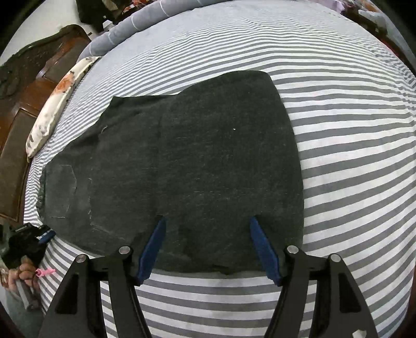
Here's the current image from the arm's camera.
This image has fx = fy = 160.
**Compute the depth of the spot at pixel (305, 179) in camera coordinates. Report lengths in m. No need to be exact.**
0.13m or so.

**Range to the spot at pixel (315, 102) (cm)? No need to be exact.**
Roughly 14cm from the viewpoint.

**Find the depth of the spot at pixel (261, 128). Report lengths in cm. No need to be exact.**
14cm or so.

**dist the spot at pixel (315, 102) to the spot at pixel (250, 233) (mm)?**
Estimated: 164mm.

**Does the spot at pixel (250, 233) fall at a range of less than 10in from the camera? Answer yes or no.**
yes

